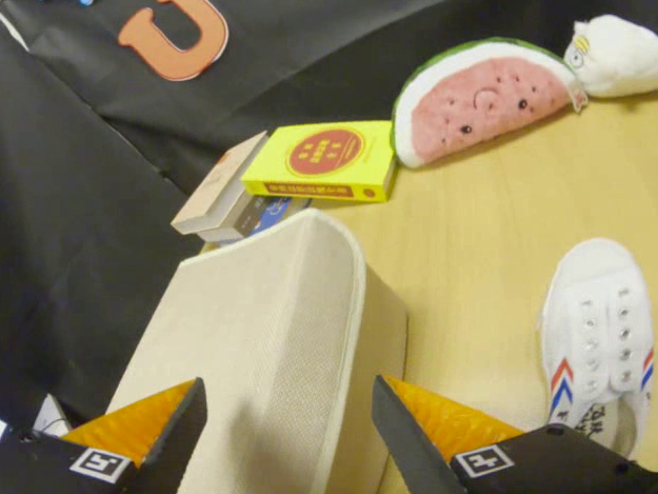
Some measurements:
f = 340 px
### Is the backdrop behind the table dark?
Yes, it's black.

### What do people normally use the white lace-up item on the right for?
Wearing on a foot

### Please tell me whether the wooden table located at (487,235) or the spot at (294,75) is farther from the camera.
spot at (294,75)

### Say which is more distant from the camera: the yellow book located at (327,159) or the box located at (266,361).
yellow book

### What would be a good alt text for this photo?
A two-fingered gripper hovers over a wooden surface holding a beige fabric object, books, plush toys and a white sneaker.

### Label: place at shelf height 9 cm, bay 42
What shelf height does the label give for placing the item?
9 cm

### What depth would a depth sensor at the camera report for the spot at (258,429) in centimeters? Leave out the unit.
14.7

